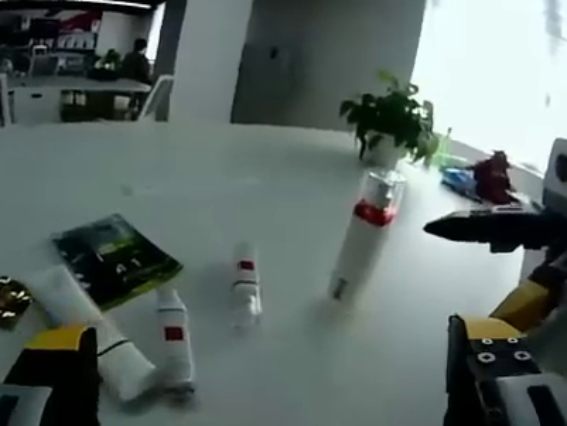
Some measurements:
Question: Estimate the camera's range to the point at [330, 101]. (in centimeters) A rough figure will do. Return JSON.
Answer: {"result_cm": 288}

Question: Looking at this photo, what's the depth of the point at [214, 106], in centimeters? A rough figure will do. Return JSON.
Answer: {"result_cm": 289}

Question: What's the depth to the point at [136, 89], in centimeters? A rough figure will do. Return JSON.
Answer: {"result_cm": 214}

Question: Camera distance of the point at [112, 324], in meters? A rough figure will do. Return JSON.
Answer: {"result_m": 0.22}

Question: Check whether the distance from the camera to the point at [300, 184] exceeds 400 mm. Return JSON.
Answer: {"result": true}

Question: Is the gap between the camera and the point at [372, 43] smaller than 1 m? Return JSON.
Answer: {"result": false}

